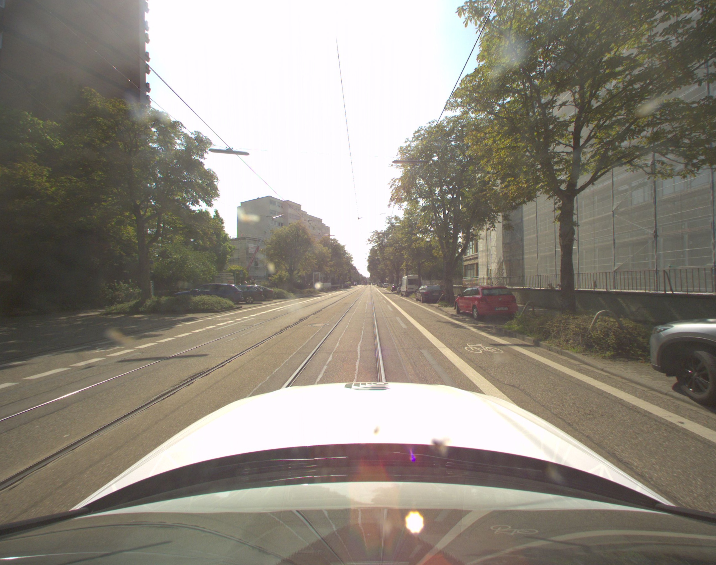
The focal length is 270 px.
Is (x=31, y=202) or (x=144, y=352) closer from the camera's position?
(x=144, y=352)

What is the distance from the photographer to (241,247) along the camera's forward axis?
5697cm

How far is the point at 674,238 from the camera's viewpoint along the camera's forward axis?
50.5 feet

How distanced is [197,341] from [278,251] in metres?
33.3

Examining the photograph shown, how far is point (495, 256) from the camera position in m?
33.6

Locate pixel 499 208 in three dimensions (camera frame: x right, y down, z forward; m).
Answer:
(4.63, -2.43, 9.11)

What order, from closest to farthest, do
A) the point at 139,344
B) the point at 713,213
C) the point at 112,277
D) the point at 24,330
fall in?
1. the point at 139,344
2. the point at 24,330
3. the point at 713,213
4. the point at 112,277

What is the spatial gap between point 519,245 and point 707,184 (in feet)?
64.4

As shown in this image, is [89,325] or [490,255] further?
[490,255]

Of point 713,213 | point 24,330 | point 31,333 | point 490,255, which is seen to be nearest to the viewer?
point 31,333

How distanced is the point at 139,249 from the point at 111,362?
11.8 meters

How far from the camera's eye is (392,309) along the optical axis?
14.9 metres

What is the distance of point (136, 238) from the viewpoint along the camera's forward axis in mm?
16035

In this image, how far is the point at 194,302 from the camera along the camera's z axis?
1483 cm

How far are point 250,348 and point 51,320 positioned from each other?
12.4 m

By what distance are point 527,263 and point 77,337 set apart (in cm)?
3304

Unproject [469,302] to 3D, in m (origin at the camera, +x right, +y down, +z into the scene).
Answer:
(4.76, 0.94, 11.97)

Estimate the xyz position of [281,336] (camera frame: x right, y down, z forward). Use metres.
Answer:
(-2.37, 1.60, 7.75)

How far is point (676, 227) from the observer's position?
1446 cm

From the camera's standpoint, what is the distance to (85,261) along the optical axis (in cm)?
1482

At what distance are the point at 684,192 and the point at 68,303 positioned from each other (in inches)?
1326

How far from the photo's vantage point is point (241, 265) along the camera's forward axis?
59021 mm
